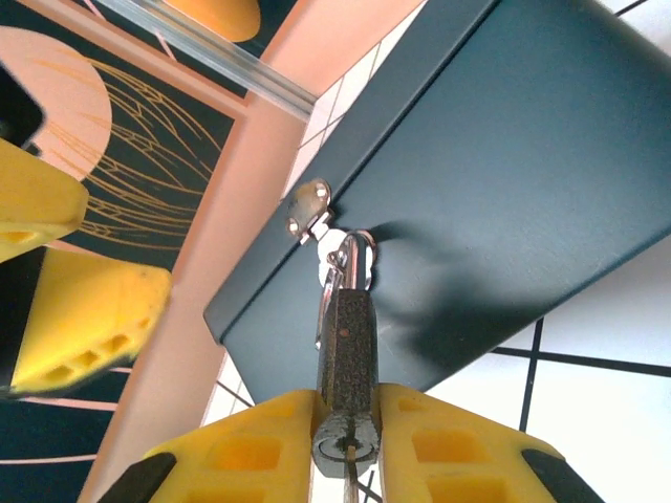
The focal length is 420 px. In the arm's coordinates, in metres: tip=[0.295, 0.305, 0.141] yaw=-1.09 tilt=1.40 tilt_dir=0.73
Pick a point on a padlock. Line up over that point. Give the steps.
Padlock: at (346, 347)
Spot straight below the gripper: below the image
Offset right in the image ≈ 0.019 m
Offset up in the image ≈ 0.001 m
Image right, in the arm's axes = (cos(yaw), sin(yaw)) = (cos(-1.09), sin(-1.09)) = (0.462, -0.887)
Image up, in the arm's axes = (-sin(yaw), cos(yaw)) = (0.887, 0.462)
Move = offset right × image right + offset up × image up = 0.019 × (0.462, -0.887) + 0.001 × (0.887, 0.462) = (0.010, -0.016) m
New position = tip + move = (0.295, 0.305) + (0.010, -0.016) = (0.305, 0.289) m
Distance to move = √(0.010² + (-0.016)²) = 0.019 m
Lined up before the move (within 0.02 m)? 0.019 < 0.02, so yes
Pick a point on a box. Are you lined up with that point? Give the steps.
Box: at (503, 178)
Spot straight below the gripper: below the image
Offset right in the image ≈ 0.051 m
Offset up in the image ≈ 0.035 m
Image right, in the arm's axes = (cos(yaw), sin(yaw)) = (cos(-1.09), sin(-1.09)) = (0.462, -0.887)
Image up, in the arm's axes = (-sin(yaw), cos(yaw)) = (0.887, 0.462)
Move = offset right × image right + offset up × image up = 0.051 × (0.462, -0.887) + 0.035 × (0.887, 0.462) = (0.055, -0.029) m
New position = tip + move = (0.295, 0.305) + (0.055, -0.029) = (0.350, 0.276) m
Distance to move = √(0.055² + (-0.029)²) = 0.062 m
Lined up (within 0.02 m)? 0.062 ≥ 0.02, so no
